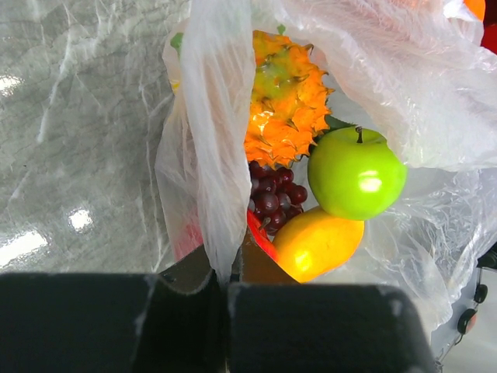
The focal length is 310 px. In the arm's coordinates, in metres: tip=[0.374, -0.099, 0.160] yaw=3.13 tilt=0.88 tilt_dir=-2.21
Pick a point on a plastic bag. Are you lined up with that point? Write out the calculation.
Plastic bag: pixel (416, 81)
Going straight down, the gripper lands at: (145, 179)
Error right in the image: about 0.127 m
Error up in the image: about 0.076 m
Image right, in the arm's axes = (cos(yaw), sin(yaw)) = (cos(3.13), sin(3.13)) = (-1.000, 0.012)
Image up, in the arm's axes = (-sin(yaw), cos(yaw)) = (-0.012, -1.000)
Move = error right * image right + error up * image up = 0.127 * (-1.000, 0.012) + 0.076 * (-0.012, -1.000) = (-0.128, -0.074) m
Goal = tip + move = (0.374, -0.099) + (-0.128, -0.074) = (0.246, -0.173) m
Distance to move = sqrt((-0.128)^2 + (-0.074)^2) = 0.148 m
Lined up (within 0.02 m)? 0.148 >= 0.02, so no
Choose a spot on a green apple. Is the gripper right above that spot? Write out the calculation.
Green apple: pixel (356, 175)
Going straight down, the gripper lands at: (145, 179)
Error right in the image: about 0.126 m
Error up in the image: about 0.010 m
Image right, in the arm's axes = (cos(yaw), sin(yaw)) = (cos(3.13), sin(3.13)) = (-1.000, 0.012)
Image up, in the arm's axes = (-sin(yaw), cos(yaw)) = (-0.012, -1.000)
Move = error right * image right + error up * image up = 0.126 * (-1.000, 0.012) + 0.010 * (-0.012, -1.000) = (-0.126, -0.008) m
Goal = tip + move = (0.374, -0.099) + (-0.126, -0.008) = (0.248, -0.107) m
Distance to move = sqrt((-0.126)^2 + (-0.008)^2) = 0.126 m
Lined up (within 0.02 m)? 0.126 >= 0.02, so no
